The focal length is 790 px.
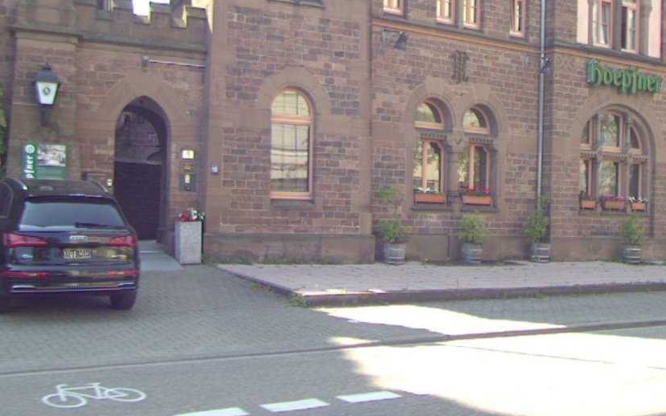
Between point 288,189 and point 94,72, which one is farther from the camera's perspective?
point 288,189

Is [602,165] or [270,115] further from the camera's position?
[602,165]

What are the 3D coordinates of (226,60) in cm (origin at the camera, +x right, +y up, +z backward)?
(-211, 279, -1555)

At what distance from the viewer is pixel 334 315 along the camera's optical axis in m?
10.9

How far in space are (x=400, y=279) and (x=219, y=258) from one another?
3786 mm

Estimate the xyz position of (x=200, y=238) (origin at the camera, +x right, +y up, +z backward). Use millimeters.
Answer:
(-2575, -558, -15300)

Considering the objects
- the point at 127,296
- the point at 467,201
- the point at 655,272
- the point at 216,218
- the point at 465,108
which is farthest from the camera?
the point at 465,108

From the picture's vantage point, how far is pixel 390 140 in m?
17.8

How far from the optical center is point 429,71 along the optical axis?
724 inches

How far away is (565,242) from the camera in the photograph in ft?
66.3

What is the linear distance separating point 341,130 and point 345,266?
117 inches

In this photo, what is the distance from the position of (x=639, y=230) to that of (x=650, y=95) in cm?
358

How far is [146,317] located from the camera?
9968 mm

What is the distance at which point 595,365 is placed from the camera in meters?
7.97

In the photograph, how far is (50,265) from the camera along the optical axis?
9.62 m

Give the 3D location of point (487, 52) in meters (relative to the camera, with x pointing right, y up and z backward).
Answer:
(3.74, 3.63, -19.30)

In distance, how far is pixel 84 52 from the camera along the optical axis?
14.8m

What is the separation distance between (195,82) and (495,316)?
302 inches

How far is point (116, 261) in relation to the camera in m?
9.91

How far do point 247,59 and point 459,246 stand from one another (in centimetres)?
643

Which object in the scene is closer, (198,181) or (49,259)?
(49,259)

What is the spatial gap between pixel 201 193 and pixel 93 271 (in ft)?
18.6

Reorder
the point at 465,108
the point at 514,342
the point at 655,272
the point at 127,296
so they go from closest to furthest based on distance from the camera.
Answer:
1. the point at 514,342
2. the point at 127,296
3. the point at 655,272
4. the point at 465,108
